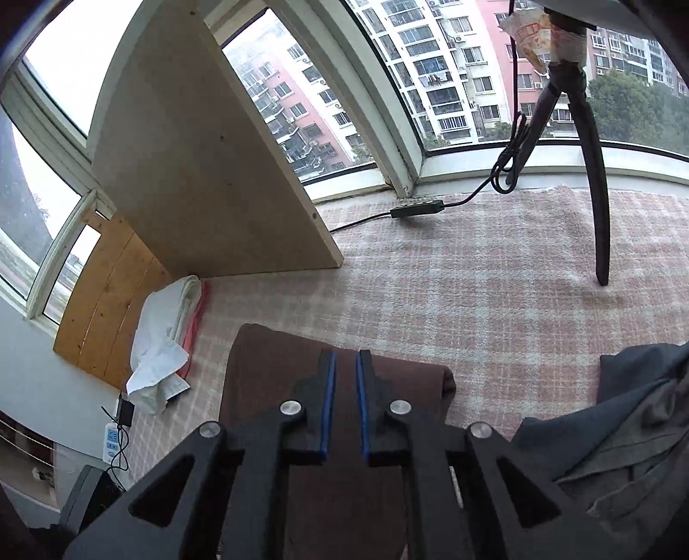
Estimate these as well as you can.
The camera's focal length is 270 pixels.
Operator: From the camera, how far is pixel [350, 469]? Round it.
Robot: 7 in
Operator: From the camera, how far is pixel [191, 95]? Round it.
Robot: 7 in
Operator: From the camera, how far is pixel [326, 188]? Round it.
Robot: 16 in
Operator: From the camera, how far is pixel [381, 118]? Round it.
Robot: 10 in
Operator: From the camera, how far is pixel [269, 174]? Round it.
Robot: 10 in
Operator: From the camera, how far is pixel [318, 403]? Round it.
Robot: 3 in
